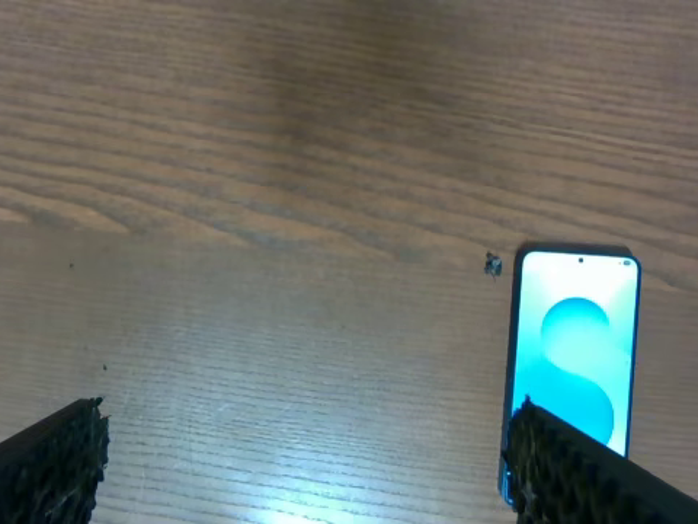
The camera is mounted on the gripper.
As for the phone at <573, 357> and pixel <617, 462>, the farther away is the phone at <573, 357>.
Looking through the camera, pixel <117, 467> is about 27.5 cm away.
The distance between the lens and pixel <668, 216> is 31.2 cm.
Pixel <636, 268> lies at a distance from pixel <137, 171> of about 30.7 cm.
The direct distance between pixel <537, 216> and the phone at <573, 357> works out to 8.8 cm.
Measured point to point, pixel <281, 267> and pixel <617, 462> are 22.9 cm apart.
From where the picture was taken, pixel <537, 216> is about 30.2 cm away.
